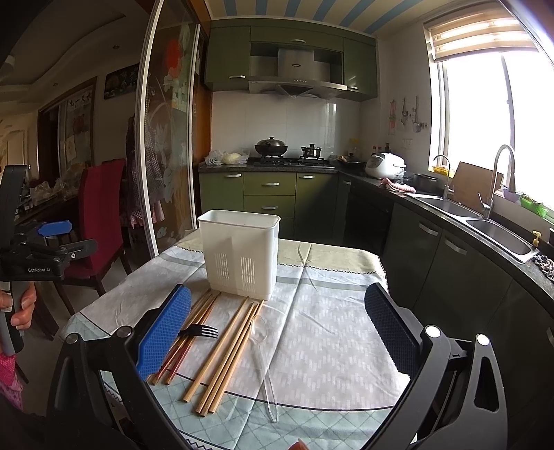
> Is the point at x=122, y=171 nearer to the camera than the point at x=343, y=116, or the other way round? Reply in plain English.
The point at x=122, y=171 is closer to the camera.
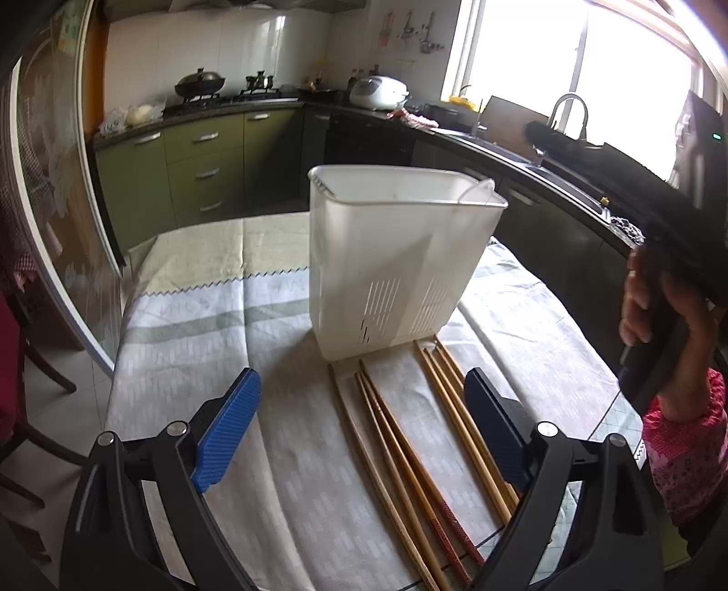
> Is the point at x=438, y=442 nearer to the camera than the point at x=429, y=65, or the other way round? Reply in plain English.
The point at x=438, y=442 is closer to the camera.
